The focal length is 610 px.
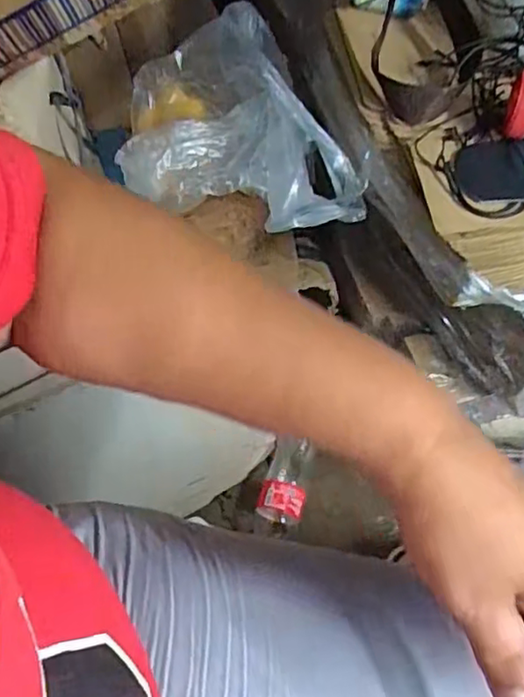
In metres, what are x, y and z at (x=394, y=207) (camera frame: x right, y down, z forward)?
(0.096, -0.102, 0.440)

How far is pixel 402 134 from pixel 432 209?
0.219ft

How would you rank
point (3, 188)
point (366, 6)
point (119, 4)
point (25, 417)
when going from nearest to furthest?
1. point (3, 188)
2. point (119, 4)
3. point (366, 6)
4. point (25, 417)

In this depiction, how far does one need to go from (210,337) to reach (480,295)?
0.794 feet

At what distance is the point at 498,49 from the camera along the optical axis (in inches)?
16.94

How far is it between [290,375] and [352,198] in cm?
25.5

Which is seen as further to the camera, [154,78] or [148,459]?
[148,459]

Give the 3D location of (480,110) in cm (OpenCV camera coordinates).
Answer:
(15.8, -17.2, 43.8)

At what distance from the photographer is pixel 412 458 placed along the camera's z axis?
0.24 meters

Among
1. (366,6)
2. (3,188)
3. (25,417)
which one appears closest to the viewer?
(3,188)

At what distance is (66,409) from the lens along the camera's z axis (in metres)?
0.67

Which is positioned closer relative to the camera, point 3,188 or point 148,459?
point 3,188

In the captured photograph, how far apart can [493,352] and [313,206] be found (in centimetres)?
23.3

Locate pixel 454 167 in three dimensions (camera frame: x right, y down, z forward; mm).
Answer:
(131, -123, 413)

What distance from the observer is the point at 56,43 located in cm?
41.4

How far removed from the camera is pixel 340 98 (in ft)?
1.81

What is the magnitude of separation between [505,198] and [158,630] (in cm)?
32.7

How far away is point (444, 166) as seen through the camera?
0.41m

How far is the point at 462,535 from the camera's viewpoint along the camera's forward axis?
233mm

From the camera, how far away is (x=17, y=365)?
0.55m

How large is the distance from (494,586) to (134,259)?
191mm

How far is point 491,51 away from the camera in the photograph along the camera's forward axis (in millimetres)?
433

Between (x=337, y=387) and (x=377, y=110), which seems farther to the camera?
(x=377, y=110)
